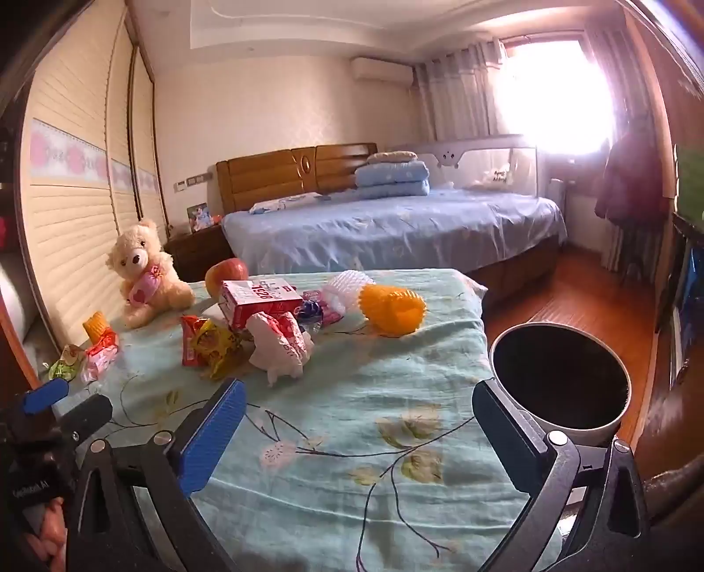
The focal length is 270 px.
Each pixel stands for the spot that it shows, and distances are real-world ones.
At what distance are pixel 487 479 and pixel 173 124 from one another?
9.545 feet

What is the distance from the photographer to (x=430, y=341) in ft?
0.91

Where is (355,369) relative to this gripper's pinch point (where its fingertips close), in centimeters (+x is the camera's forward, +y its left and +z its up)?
(12.8, 0.2, -2.9)

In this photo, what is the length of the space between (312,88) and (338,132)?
0.61 m

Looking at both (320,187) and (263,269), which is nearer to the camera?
(263,269)

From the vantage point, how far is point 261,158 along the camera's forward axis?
215.1 cm

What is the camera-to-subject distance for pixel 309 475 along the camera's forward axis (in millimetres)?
162

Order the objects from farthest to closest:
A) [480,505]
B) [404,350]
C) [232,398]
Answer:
[404,350] > [480,505] > [232,398]

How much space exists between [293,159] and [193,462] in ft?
8.91

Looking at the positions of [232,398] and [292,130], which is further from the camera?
[292,130]

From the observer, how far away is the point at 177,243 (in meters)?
1.72

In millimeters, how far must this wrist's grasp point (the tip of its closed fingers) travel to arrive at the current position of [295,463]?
103

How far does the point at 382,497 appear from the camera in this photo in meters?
0.14

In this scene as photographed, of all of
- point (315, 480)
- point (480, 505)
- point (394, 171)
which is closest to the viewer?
point (480, 505)

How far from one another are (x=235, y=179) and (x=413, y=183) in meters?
1.53

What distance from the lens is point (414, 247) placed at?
0.81 meters

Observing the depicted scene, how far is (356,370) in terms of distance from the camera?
10.01 inches

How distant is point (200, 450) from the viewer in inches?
2.54

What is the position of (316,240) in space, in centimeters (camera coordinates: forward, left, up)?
(67.4, 10.2, 15.5)

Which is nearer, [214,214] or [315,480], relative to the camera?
[315,480]

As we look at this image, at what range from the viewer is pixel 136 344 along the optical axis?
0.994ft

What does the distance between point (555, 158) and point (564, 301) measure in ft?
5.08

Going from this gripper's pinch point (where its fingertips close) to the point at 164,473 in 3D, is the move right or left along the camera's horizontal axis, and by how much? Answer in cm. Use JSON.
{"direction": "left", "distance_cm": 5.1}

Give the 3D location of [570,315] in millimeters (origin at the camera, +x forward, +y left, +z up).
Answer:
(1090, -1107, -71)

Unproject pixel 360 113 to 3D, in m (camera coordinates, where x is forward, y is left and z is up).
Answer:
(2.572, -0.040, 2.153)

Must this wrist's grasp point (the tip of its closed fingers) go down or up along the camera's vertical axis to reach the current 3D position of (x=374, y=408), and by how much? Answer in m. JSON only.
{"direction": "down", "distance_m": 0.052}

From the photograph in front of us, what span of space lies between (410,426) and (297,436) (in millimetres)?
89
